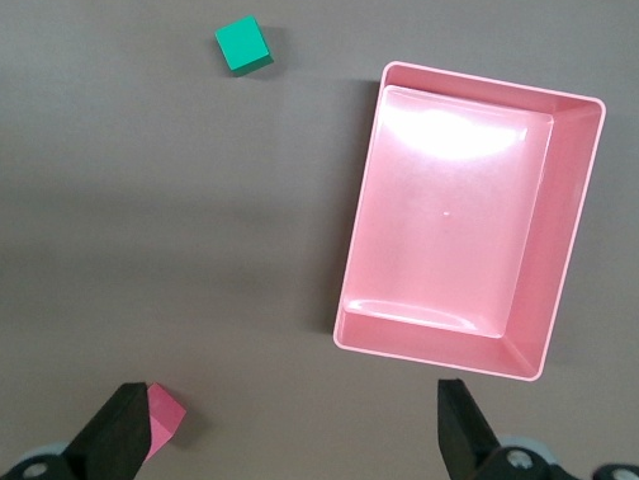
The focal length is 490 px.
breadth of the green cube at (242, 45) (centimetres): 5.0
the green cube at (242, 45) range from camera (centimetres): 56.2
